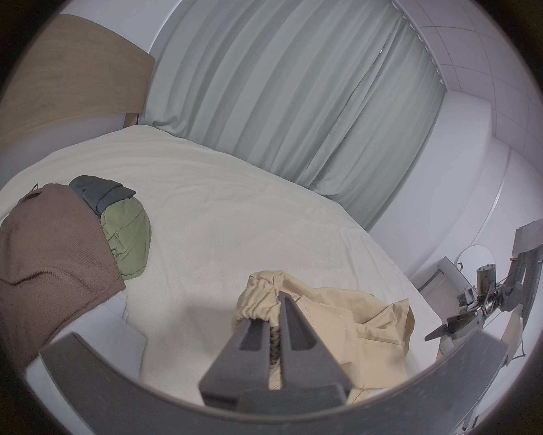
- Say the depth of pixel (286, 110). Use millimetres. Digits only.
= 935
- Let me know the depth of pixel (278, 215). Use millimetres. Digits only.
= 552
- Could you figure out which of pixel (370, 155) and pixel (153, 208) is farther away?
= pixel (370, 155)
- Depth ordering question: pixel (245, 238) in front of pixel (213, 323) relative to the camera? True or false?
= false
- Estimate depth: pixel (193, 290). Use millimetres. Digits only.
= 195
